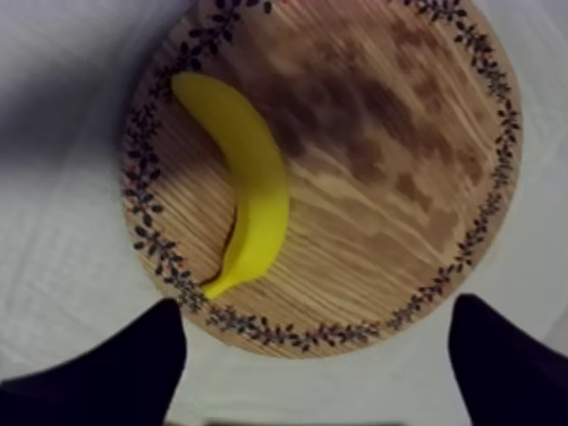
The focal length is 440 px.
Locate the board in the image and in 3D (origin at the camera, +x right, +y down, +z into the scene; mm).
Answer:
(395, 170), at (79, -30, 307)

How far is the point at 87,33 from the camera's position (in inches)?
8.64

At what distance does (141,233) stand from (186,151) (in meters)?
0.059

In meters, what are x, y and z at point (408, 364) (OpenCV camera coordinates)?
(0.119, 0.148, 0.399)

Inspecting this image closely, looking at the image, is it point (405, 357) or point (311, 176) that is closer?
point (311, 176)

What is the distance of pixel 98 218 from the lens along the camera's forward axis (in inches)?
10.45

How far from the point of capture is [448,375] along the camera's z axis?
0.428 m

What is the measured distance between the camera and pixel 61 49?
8.60 inches

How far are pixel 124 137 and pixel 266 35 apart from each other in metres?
0.102

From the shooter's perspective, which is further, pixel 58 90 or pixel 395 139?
pixel 395 139

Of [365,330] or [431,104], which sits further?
[365,330]

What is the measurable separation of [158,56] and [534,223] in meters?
0.355

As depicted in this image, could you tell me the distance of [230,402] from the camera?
14.19 inches

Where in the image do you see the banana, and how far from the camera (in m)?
(248, 186), 0.248 m

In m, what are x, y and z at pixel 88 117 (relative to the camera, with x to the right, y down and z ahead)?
(-0.117, -0.056, 0.240)

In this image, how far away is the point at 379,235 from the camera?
32.4 cm

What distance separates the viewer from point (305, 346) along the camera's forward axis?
33.5 centimetres

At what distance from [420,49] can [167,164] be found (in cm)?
18.1

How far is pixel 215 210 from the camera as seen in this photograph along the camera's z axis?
0.280 meters
